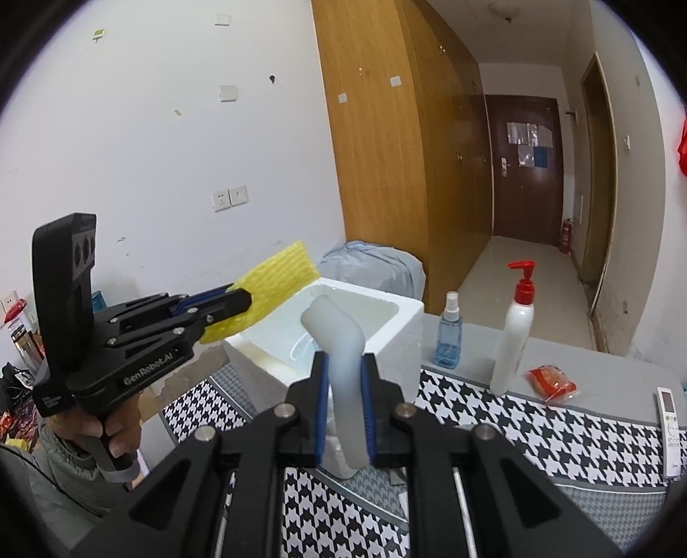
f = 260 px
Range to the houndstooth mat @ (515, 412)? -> about 11.3 inches
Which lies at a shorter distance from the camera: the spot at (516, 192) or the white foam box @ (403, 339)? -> the white foam box @ (403, 339)
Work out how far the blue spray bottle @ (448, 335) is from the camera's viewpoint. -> about 14.9 inches
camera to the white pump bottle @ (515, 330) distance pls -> about 10.8 inches
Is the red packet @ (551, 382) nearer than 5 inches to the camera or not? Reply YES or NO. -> NO
